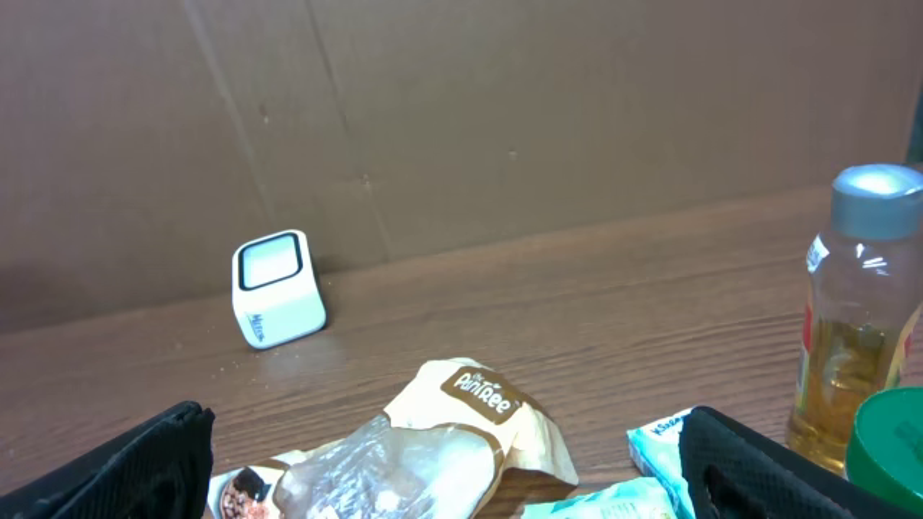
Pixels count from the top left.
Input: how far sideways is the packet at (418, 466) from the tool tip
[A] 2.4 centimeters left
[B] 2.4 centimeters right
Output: [A]
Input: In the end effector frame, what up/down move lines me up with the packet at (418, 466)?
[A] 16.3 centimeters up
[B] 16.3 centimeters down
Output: [B]
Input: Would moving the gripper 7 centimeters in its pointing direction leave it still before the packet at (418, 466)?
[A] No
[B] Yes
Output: [B]
